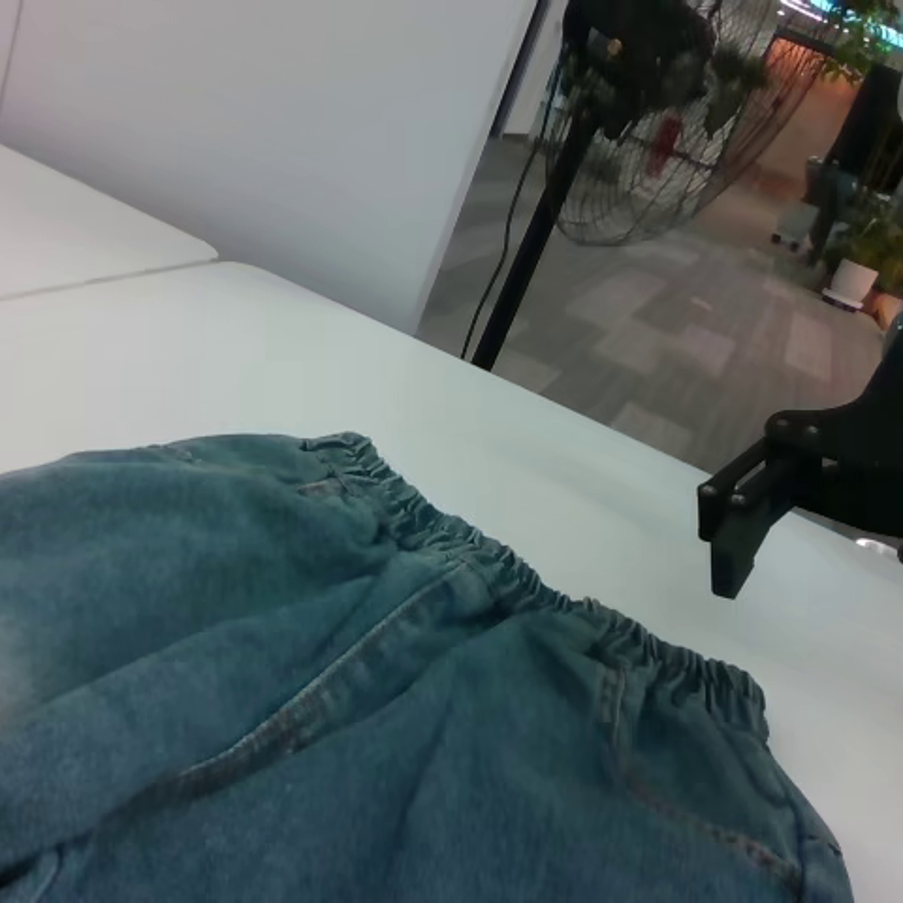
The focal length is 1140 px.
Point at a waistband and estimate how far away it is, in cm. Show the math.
Location: (484, 555)
Edges: (304, 442), (766, 728)
Size in the image = sqrt((766 - 304)^2 + (728 - 442)^2) = 543 px
Physical size ≈ 22.3 cm
Distance = focal length * physical size / size in the image = 1140 * 22.3 / 543 = 46.8 cm
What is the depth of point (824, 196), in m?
5.64
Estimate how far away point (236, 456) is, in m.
0.47
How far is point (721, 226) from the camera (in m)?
5.79
